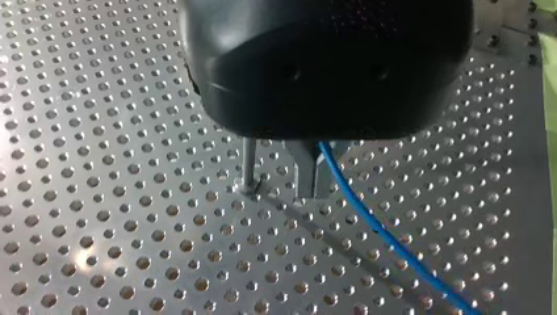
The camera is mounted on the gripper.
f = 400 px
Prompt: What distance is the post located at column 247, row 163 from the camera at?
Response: The post located at column 247, row 163 sits about 26.2 cm away.

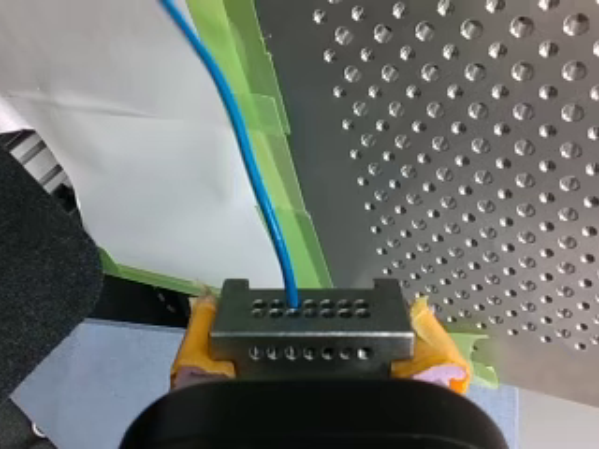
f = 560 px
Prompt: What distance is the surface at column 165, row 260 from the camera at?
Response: The surface at column 165, row 260 sits about 53.8 cm away.

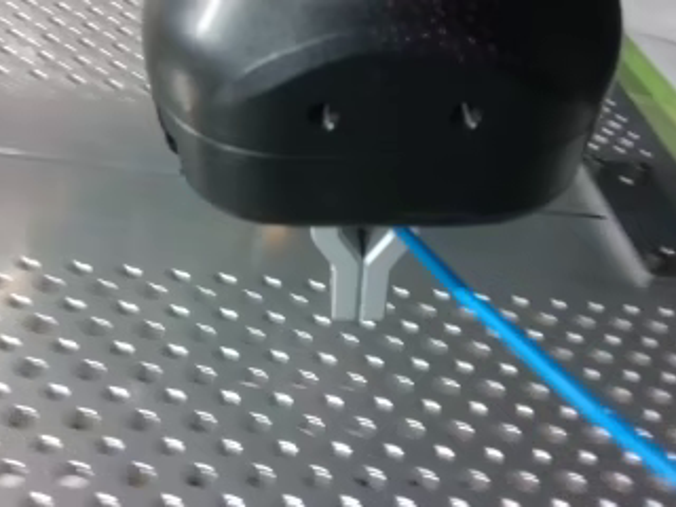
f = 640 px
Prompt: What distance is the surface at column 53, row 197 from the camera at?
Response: The surface at column 53, row 197 sits about 28.8 cm away.

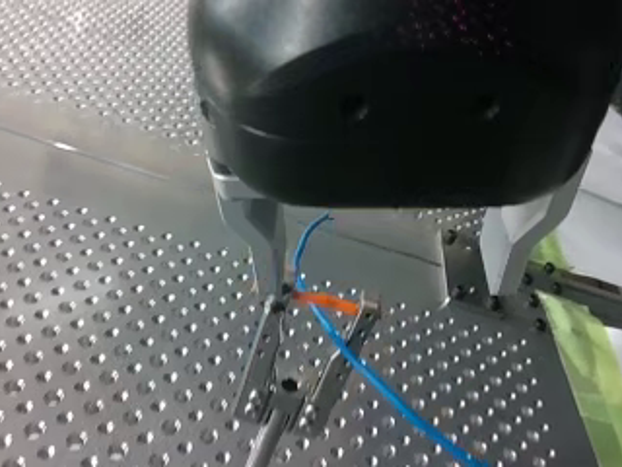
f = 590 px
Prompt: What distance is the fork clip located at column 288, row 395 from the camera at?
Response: The fork clip located at column 288, row 395 sits about 19.1 cm away.

